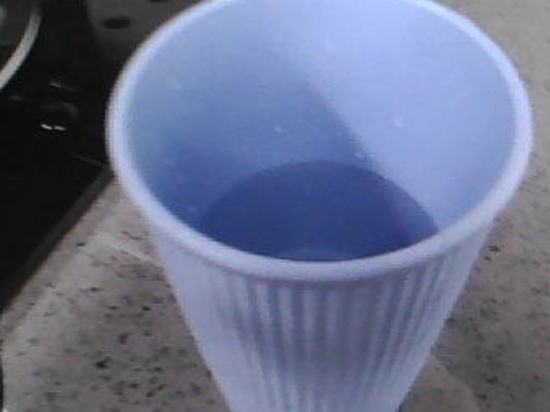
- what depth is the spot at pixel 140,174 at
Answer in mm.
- I'd estimate 153 millimetres.
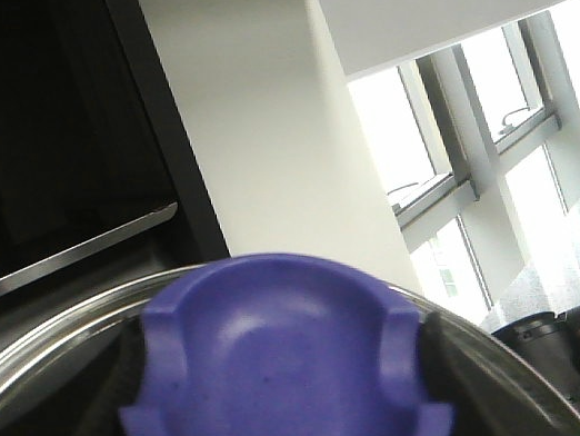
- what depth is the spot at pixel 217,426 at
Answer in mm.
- I'd estimate 98 millimetres.
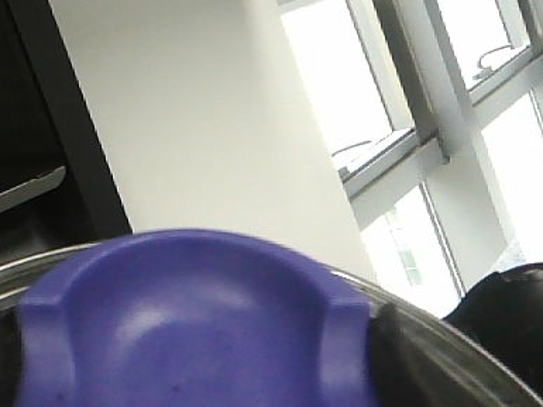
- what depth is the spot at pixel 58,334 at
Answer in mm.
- I'd estimate 100 millimetres.
